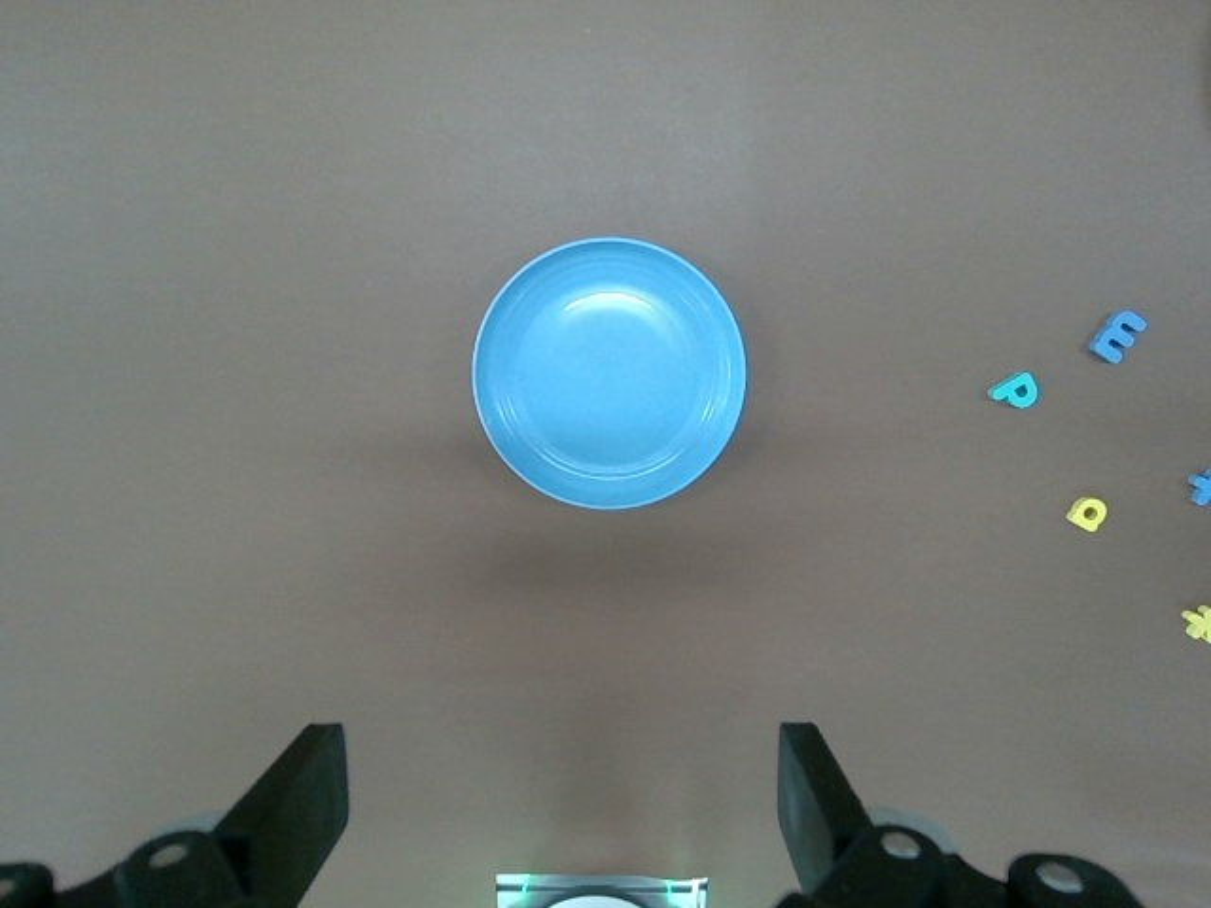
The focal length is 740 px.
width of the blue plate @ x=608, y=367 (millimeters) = 196
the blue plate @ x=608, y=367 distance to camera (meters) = 0.548
